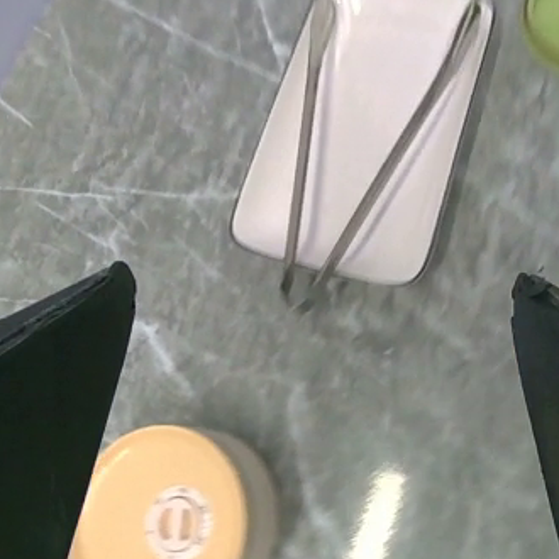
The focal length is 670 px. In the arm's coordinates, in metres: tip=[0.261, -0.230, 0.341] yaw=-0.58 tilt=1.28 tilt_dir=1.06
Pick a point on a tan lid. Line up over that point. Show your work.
Tan lid: at (163, 525)
Where the gripper would land: (450, 419)
Gap right in the picture ≈ -0.167 m
Gap up in the picture ≈ -0.068 m
Picture right, in the arm's axes = (cos(yaw), sin(yaw)) = (cos(-0.58), sin(-0.58)) = (0.836, -0.548)
Picture up, in the arm's axes = (-sin(yaw), cos(yaw)) = (0.548, 0.836)
Move = gap right · picture right + gap up · picture up = -0.167 · (0.836, -0.548) + (-0.068) · (0.548, 0.836) = (-0.177, 0.035) m
New position = tip + move = (0.261, -0.230) + (-0.177, 0.035) = (0.084, -0.195) m
Distance to move = √((-0.177)² + 0.035²) = 0.180 m
Already lined up (within 0.02 m)? 0.180 ≥ 0.02, so no
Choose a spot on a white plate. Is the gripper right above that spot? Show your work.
White plate: at (395, 26)
Where the gripper would land: (450, 419)
Gap right in the picture ≈ -0.029 m
Gap up in the picture ≈ 0.305 m
Picture right, in the arm's axes = (cos(yaw), sin(yaw)) = (cos(-0.58), sin(-0.58)) = (0.836, -0.548)
Picture up, in the arm's axes = (-sin(yaw), cos(yaw)) = (0.548, 0.836)
Move = gap right · picture right + gap up · picture up = -0.029 · (0.836, -0.548) + 0.305 · (0.548, 0.836) = (0.143, 0.271) m
New position = tip + move = (0.261, -0.230) + (0.143, 0.271) = (0.404, 0.041) m
Distance to move = √(0.143² + 0.271²) = 0.306 m
Lined up (within 0.02 m)? 0.306 ≥ 0.02, so no
